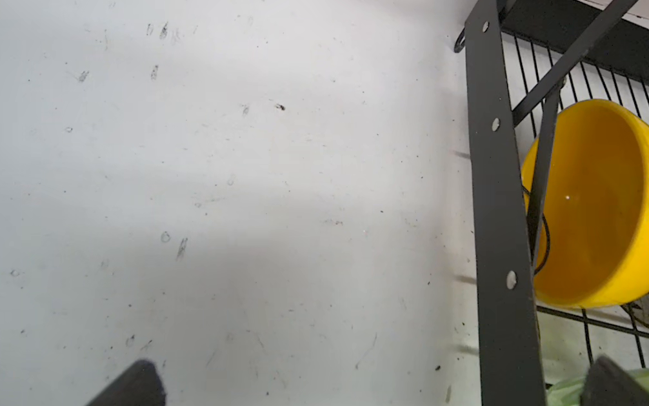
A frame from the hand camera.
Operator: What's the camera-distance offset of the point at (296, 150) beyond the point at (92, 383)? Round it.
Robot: 7 centimeters
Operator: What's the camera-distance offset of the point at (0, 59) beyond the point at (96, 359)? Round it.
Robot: 5 centimeters
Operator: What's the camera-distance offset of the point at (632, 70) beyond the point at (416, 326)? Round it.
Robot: 13 centimeters
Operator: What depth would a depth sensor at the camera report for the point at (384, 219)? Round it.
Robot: 28 centimeters
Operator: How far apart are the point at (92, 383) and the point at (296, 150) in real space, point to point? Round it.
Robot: 15 centimeters
